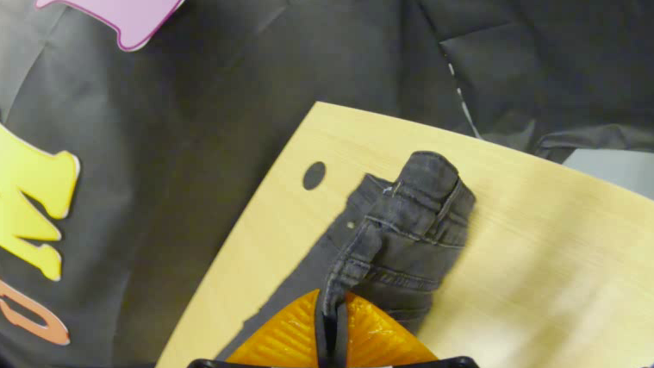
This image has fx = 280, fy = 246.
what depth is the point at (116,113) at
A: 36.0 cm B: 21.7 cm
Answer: A
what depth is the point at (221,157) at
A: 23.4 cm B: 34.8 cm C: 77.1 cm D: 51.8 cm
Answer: D
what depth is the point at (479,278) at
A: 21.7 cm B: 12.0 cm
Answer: A
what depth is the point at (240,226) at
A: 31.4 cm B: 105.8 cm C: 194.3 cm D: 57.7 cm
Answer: D
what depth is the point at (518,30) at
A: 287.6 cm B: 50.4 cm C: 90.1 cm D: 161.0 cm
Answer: B
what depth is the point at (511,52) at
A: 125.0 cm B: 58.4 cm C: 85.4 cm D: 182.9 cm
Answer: B
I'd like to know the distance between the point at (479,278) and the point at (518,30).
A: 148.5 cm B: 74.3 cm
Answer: B
